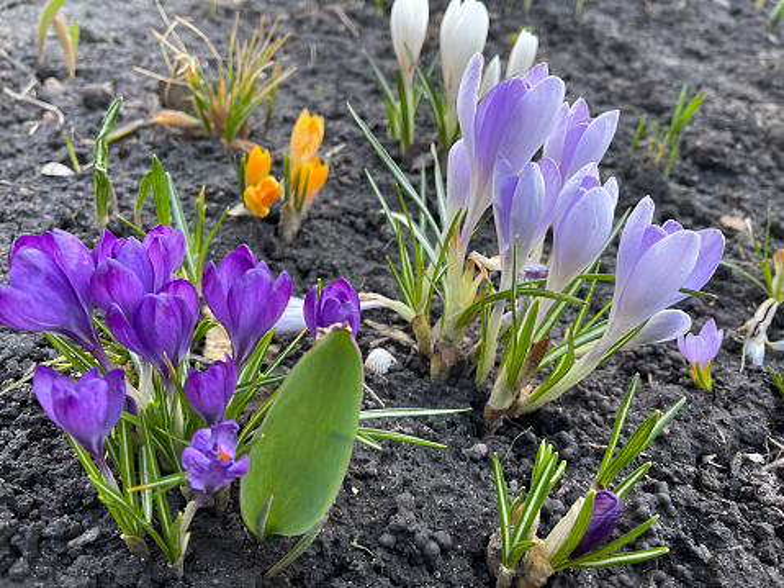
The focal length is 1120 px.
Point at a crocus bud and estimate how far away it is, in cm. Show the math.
Pixel: (244, 298)
Endpoints: (239, 246), (246, 361)
Size in pixels = sqrt((246 - 239)^2 + (361 - 246)^2) = 115 px
Actual size: about 4.5 cm
Distance = focal length * actual size / size in pixels = 1120 * 4.5 / 115 = 43.8 cm
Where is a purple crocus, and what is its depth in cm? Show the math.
Pixel: (503, 128)
Endpoints: (460, 248), (537, 66)
Size in pixels = sqrt((537 - 460)^2 + (248 - 66)^2) = 198 px
Actual size: about 8.4 cm
Distance = focal length * actual size / size in pixels = 1120 * 8.4 / 198 = 47.5 cm
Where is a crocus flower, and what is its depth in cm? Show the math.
Pixel: (645, 282)
Endpoints: (519, 413), (688, 231)
Size in pixels = sqrt((688 - 519)^2 + (413 - 231)^2) = 248 px
Actual size: about 10.3 cm
Distance = focal length * actual size / size in pixels = 1120 * 10.3 / 248 = 46.5 cm
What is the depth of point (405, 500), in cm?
50.7
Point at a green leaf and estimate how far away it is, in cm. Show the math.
Pixel: (306, 439)
Endpoints: (269, 534), (346, 331)
Size in pixels = sqrt((346 - 269)^2 + (534 - 331)^2) = 217 px
Actual size: about 8.4 cm
Distance = focal length * actual size / size in pixels = 1120 * 8.4 / 217 = 43.4 cm
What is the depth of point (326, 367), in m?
0.419
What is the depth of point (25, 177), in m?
0.680
